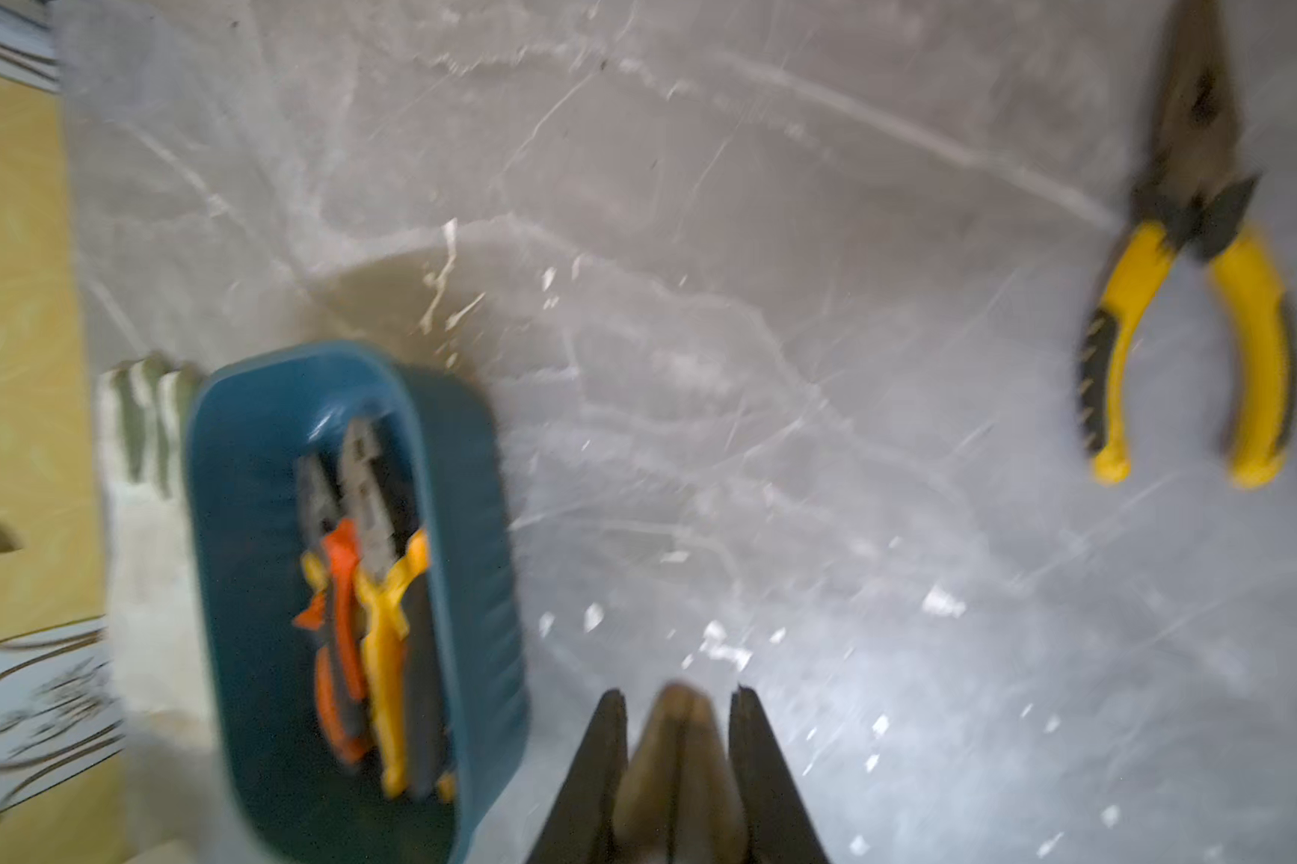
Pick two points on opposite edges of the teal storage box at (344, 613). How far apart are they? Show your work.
True size ≈ 16.8 cm
Opposite edges: (206, 631), (514, 592)
Apparent size = √((514 - 206)² + (631 - 592)²) = 310 px
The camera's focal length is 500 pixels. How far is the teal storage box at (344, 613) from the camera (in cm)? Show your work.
Depth = focal length · true size / apparent size = 500 · 16.8 / 310 = 27.1 cm
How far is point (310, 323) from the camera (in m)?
0.318
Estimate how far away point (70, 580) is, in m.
0.437
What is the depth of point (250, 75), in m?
0.328
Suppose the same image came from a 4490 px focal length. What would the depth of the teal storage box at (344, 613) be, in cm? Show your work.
Depth = focal length · true size / apparent size = 4490 · 16.8 / 310 = 243.3 cm
